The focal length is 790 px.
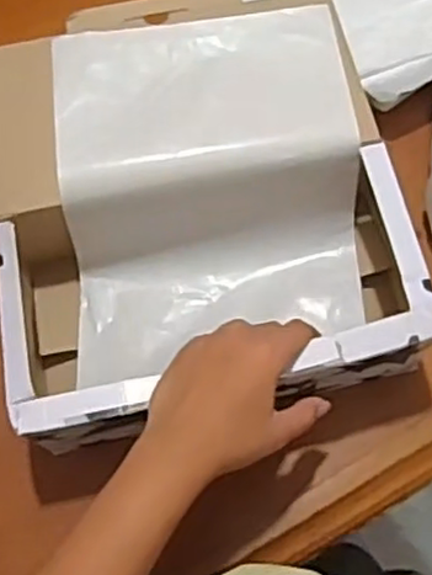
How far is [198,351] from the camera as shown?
507 millimetres

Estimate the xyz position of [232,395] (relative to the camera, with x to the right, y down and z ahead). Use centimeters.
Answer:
(1.0, 6.2, 47.9)

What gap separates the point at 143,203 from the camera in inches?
22.95

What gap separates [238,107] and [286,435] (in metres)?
0.234

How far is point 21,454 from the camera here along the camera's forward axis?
1.983 ft

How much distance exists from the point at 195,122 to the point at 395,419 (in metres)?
0.266

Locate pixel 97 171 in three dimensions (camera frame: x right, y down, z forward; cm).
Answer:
(-8.3, -8.2, 56.1)

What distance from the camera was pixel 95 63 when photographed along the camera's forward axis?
1.931 feet

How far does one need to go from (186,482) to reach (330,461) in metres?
0.176

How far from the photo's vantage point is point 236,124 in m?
0.570

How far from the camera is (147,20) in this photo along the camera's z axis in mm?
609

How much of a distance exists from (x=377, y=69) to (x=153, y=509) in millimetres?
412

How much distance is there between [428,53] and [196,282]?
279 mm

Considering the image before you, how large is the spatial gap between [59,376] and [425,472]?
0.920ft

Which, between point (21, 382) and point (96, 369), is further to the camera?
point (96, 369)

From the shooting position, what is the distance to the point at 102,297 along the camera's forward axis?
62.4 cm

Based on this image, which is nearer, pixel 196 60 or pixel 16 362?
pixel 16 362

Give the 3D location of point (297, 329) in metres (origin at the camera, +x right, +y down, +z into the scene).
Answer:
(0.053, 0.026, 0.522)

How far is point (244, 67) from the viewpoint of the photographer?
58.4 cm

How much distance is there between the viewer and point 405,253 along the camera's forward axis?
0.534 metres

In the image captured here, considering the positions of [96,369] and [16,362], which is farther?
[96,369]
